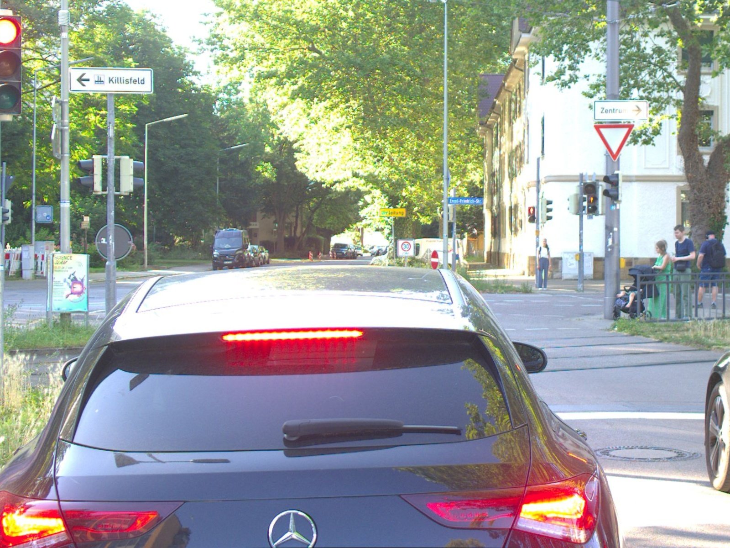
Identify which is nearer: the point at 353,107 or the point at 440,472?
the point at 440,472

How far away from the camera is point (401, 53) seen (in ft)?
201

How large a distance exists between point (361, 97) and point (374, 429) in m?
62.5

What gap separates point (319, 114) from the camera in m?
76.3

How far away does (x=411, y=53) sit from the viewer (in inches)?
2443

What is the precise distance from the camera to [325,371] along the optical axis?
4032 mm

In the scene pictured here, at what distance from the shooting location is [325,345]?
13.0ft

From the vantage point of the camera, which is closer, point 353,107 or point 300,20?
point 300,20

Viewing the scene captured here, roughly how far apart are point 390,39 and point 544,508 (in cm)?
6229

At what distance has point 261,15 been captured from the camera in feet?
211

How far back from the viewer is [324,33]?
209 ft

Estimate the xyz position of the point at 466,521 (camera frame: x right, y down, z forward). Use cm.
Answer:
(24, 57, 366)

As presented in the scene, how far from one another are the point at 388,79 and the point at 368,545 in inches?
2348

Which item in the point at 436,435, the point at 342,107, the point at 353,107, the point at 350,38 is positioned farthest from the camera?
the point at 353,107

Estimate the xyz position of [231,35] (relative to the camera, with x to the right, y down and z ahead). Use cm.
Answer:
(-584, -1033, 6819)

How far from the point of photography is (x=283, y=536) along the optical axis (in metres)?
3.61

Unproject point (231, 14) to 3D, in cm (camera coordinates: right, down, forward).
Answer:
(-565, -1088, 6617)

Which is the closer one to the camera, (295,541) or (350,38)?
(295,541)

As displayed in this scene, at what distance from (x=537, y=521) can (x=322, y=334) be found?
0.78 m

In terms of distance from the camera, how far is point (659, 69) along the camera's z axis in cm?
4756

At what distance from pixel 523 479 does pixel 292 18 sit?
5920 centimetres

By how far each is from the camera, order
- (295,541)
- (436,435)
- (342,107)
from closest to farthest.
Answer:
1. (295,541)
2. (436,435)
3. (342,107)

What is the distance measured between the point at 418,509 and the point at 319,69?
59485 millimetres
